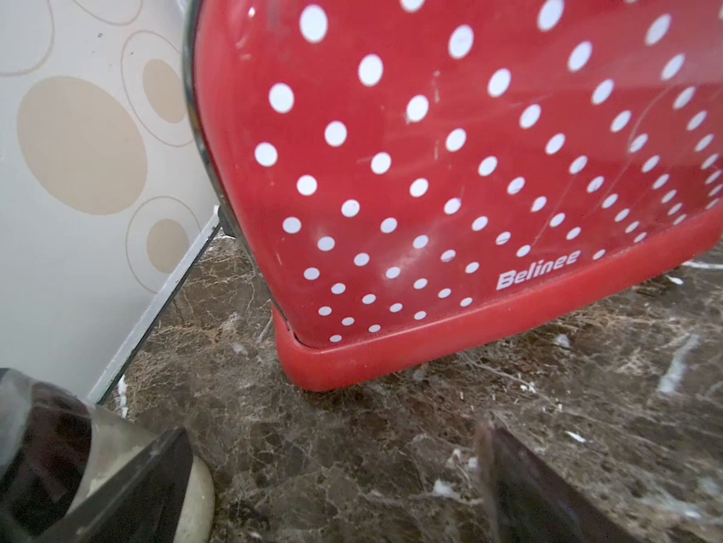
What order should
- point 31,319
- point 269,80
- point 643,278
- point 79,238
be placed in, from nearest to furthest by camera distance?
point 269,80 < point 643,278 < point 31,319 < point 79,238

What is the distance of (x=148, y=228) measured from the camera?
11.82 inches

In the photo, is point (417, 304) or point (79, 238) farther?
point (79, 238)

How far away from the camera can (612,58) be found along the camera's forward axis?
96 millimetres

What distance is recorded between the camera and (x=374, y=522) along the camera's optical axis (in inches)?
5.70

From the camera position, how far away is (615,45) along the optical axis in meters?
0.093

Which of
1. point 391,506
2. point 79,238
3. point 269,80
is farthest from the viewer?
point 79,238

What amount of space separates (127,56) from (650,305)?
45.5 centimetres

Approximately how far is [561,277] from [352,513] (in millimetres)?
153

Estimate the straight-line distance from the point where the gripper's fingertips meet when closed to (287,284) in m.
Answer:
0.057

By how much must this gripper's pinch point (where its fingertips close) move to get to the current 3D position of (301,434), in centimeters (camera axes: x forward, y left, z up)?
(7.8, 2.6, -3.7)

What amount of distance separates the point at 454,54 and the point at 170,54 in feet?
1.237

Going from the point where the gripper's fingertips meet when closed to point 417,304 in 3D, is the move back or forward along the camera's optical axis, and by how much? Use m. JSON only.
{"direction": "forward", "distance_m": 0.054}

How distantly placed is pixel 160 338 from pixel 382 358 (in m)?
0.182

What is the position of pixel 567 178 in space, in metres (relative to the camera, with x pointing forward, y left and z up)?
(0.121, -0.076, 0.033)

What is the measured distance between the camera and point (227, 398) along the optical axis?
7.50 inches

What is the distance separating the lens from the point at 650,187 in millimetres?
142

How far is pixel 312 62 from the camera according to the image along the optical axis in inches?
2.94

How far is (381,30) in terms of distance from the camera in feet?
0.244

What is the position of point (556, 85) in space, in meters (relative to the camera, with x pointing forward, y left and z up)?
(0.095, -0.057, 0.051)

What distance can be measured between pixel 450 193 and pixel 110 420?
0.154 m

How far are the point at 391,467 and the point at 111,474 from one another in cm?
12.1

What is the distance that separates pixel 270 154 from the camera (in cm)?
8.6

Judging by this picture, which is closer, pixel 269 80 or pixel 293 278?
pixel 269 80

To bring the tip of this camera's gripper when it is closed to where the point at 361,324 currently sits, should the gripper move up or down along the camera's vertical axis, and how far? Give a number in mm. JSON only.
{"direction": "up", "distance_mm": 26}

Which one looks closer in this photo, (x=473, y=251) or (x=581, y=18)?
(x=581, y=18)

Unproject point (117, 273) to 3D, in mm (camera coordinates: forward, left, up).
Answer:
(271, 234, -2)
